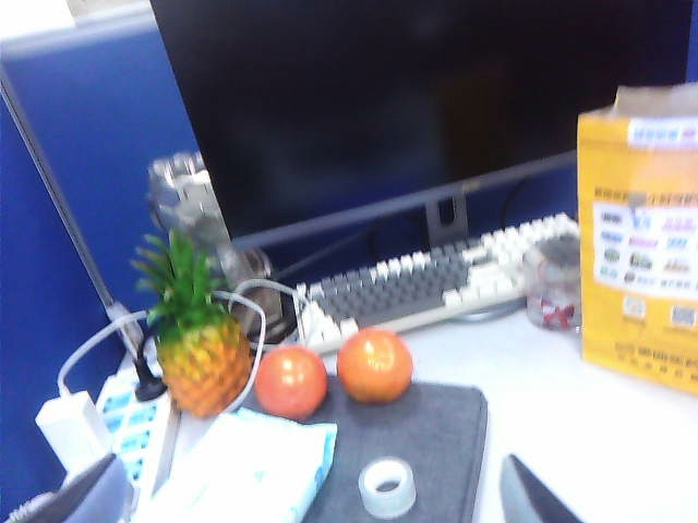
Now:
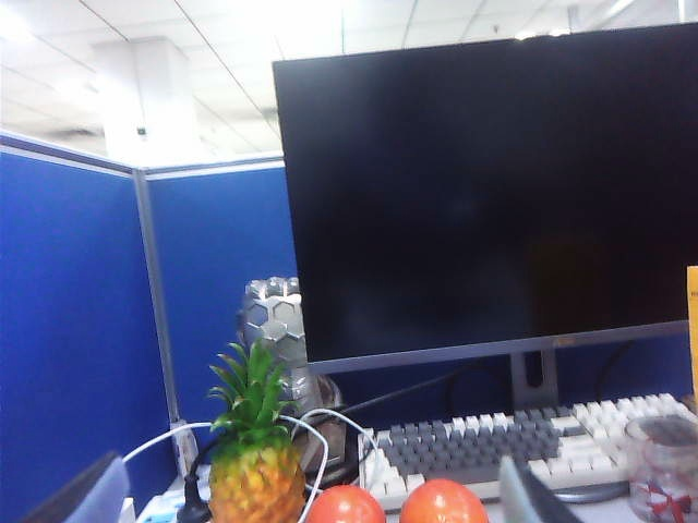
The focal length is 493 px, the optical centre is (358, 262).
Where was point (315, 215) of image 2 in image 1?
[207, 85]
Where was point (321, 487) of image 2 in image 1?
[265, 344]
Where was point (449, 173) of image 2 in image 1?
[347, 21]
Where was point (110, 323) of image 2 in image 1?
[9, 229]
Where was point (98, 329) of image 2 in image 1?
out of view
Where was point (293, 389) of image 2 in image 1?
[222, 264]
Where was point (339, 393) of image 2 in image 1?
[268, 259]
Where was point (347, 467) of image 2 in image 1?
[286, 321]
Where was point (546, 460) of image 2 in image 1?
[458, 289]
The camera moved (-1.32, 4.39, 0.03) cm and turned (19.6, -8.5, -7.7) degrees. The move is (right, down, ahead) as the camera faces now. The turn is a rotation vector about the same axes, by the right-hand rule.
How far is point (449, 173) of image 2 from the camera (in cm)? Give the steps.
Same point in image 1: (347, 21)
Lens distortion: small
Corrected for the turn = (347, 21) rotated by (-19.6, 8.5, 7.7) degrees = (437, 210)
Parallax in y = 210 - 173 = 37 px
Pixels from centre = 210 - 262 = -52 px
Depth = (focal length × move down - pixels from centre × move ahead) / parallax = (493 × 4.39 - (-52) × 0.03) / 37 = (2164.27 - (-1.56)) / 37 = 2165.83 / 37 = 58.5 cm
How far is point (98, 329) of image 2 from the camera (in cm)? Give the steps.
Same point in image 1: out of view, so can't triangulate
Estimated depth ≈ 59.1 cm
